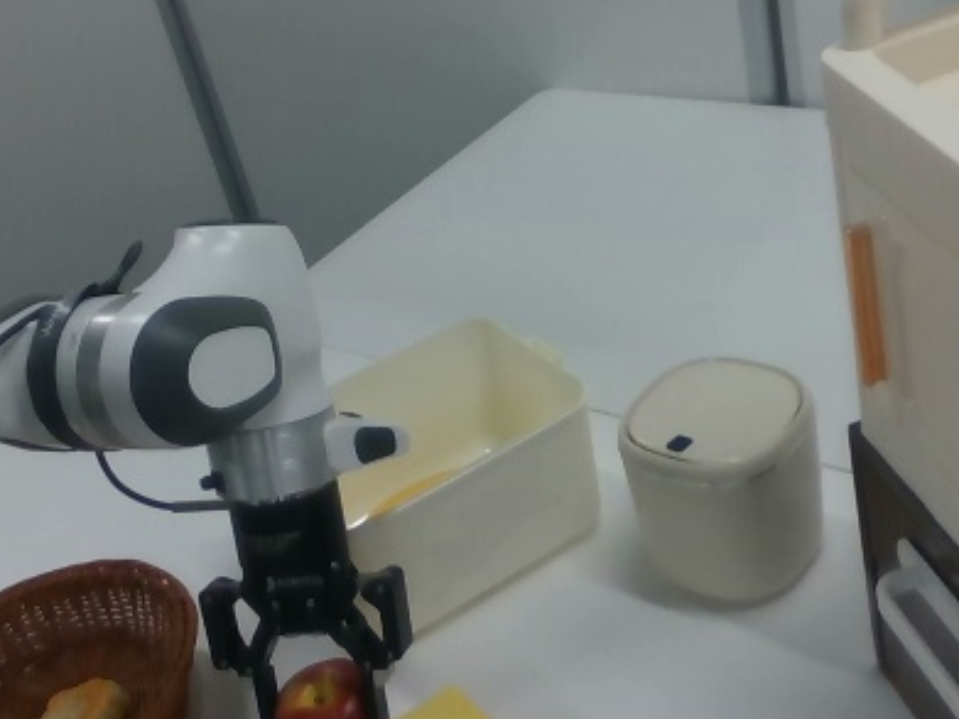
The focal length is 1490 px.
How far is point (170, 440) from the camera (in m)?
0.876
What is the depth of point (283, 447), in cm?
95.2
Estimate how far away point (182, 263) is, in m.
0.910
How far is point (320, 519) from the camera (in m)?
0.978
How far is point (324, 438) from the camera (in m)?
0.969
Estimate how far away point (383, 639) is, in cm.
99.6
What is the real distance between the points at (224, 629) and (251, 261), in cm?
26.7
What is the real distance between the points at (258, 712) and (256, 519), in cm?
16.0
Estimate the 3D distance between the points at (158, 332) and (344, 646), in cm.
26.7
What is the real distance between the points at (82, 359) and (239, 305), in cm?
9.8
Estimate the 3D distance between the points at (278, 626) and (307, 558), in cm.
7.0
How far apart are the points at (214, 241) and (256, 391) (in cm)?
9.9
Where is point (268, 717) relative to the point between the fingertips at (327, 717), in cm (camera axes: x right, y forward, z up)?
-4.1, -0.1, 0.0
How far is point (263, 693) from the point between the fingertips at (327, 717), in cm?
4.8
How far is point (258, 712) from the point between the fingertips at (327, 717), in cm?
4.9
